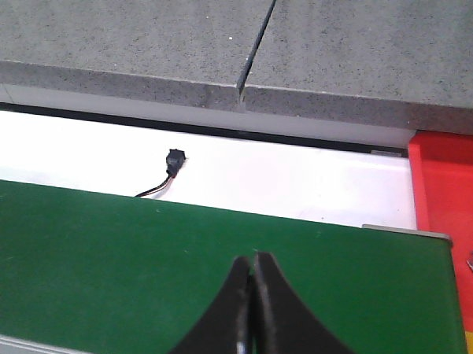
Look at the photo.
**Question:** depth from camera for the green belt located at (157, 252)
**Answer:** Looks like 34.6 centimetres.

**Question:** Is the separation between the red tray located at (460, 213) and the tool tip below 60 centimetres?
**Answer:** yep

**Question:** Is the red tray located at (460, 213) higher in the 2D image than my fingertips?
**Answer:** Yep.

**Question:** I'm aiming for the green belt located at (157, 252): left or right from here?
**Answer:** Left, as far as I can tell.

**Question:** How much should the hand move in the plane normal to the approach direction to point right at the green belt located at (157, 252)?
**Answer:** Go 8.6 centimetres to the left and 11.1 centimetres down.

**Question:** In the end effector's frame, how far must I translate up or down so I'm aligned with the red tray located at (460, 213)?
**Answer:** The TCP, moving up or down in the gripper's frame to center on the red tray located at (460, 213), needs to go 12.3 centimetres down.

